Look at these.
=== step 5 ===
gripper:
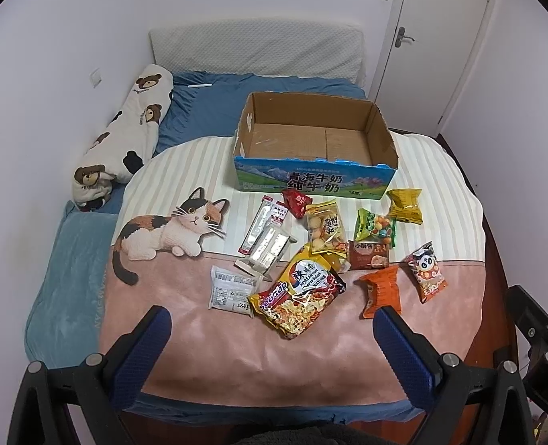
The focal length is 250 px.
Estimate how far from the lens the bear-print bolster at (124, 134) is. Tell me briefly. About 970 mm from the camera.
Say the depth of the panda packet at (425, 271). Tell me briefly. Approximately 402 mm.
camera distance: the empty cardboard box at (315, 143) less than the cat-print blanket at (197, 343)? no
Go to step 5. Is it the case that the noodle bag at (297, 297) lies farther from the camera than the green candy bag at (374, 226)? no
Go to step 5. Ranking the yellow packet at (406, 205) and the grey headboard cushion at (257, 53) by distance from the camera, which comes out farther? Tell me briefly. The grey headboard cushion is more distant.
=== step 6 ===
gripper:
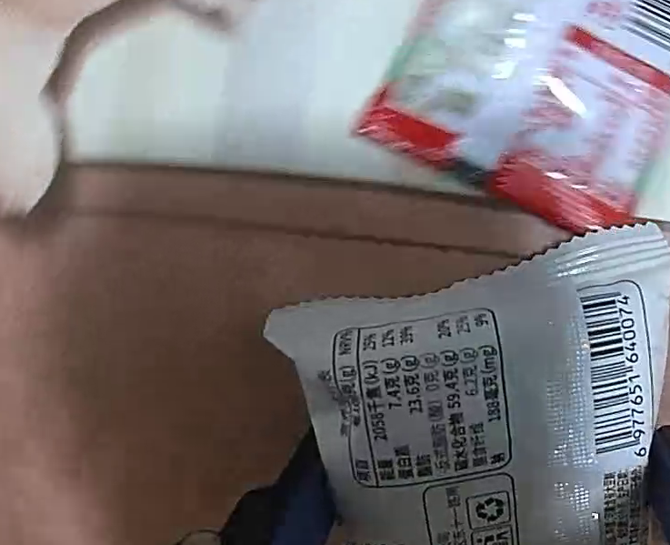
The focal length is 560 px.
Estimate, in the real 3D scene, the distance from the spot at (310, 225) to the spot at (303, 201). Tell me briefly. It's about 5 mm.
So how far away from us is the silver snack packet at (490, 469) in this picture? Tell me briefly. It's roughly 89 mm from the lens.
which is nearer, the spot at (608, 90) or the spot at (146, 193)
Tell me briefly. It's the spot at (608, 90).
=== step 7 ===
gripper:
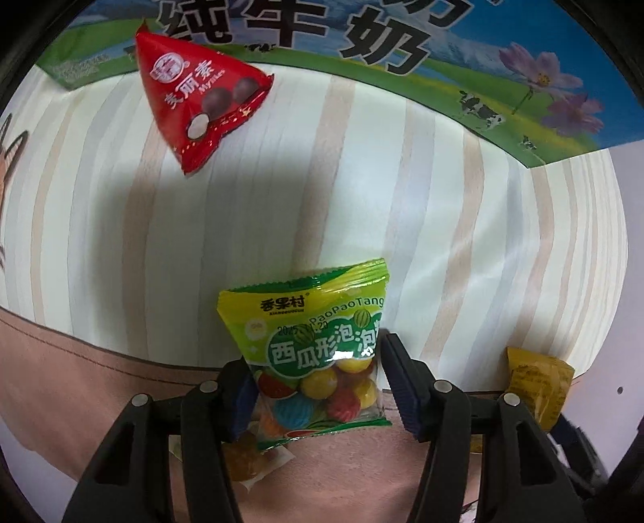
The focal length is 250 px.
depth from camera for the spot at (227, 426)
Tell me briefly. 60 mm or so.
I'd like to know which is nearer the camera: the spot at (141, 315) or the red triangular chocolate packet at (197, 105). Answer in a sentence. The nearer one is the red triangular chocolate packet at (197, 105).
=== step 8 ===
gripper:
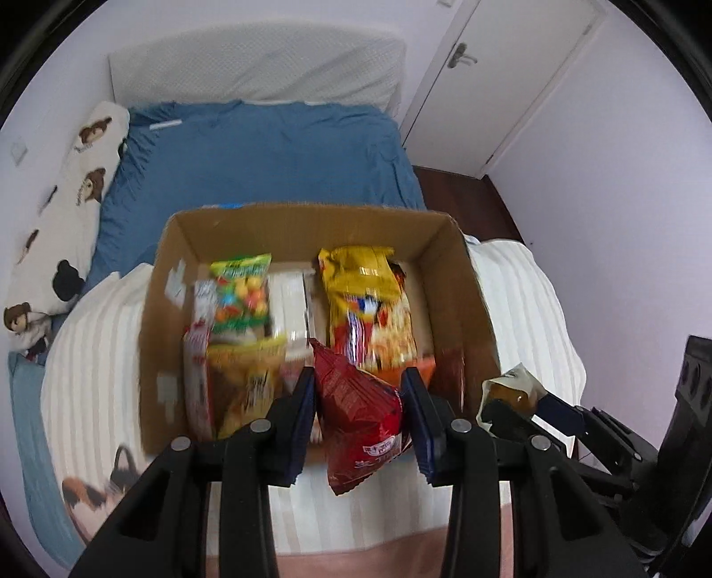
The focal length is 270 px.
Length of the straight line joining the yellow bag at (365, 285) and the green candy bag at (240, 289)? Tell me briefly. Straight line: 136 mm.
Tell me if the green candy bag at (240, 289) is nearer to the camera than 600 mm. yes
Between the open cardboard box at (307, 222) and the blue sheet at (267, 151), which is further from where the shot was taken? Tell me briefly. The blue sheet is farther.
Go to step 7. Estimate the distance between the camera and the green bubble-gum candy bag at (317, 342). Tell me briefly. Close to 86 mm.
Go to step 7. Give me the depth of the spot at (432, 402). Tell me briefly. It's about 66 mm away.
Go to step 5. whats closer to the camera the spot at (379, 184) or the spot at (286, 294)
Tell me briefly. That would be the spot at (286, 294).
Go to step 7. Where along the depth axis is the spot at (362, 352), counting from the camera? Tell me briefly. Roughly 91 mm from the viewpoint.
